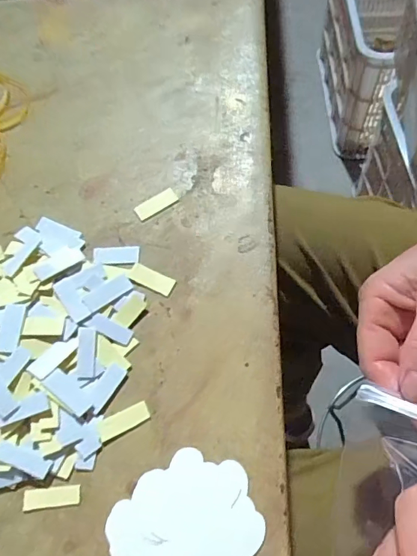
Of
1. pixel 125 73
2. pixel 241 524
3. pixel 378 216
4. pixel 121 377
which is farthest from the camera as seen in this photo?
pixel 378 216

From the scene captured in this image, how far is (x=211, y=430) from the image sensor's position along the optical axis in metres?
0.24

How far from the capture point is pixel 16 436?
24.0 centimetres

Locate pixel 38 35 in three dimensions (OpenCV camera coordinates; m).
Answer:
(-0.122, -0.177, 0.365)

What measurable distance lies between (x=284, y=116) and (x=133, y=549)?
3.918 ft

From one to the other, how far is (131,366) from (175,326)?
3.3cm

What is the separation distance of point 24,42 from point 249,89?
0.560ft

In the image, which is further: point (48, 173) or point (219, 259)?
point (48, 173)

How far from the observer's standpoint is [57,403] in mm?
241

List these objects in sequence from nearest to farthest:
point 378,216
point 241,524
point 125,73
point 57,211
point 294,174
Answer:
point 241,524 < point 57,211 < point 125,73 < point 378,216 < point 294,174

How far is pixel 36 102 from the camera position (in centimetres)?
34.2

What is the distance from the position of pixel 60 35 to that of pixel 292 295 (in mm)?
276

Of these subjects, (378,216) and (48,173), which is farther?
(378,216)

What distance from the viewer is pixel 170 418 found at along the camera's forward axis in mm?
242

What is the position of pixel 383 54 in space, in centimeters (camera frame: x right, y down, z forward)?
(35.7, -44.9, 89.6)

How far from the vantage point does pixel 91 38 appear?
1.181 ft

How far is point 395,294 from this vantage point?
0.758 ft

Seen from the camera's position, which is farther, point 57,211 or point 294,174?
point 294,174

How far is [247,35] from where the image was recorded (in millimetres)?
349

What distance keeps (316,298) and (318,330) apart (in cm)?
6.8

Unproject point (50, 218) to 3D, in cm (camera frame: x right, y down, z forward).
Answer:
(-9.7, -3.6, 30.0)

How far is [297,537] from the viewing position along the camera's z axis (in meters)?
0.31
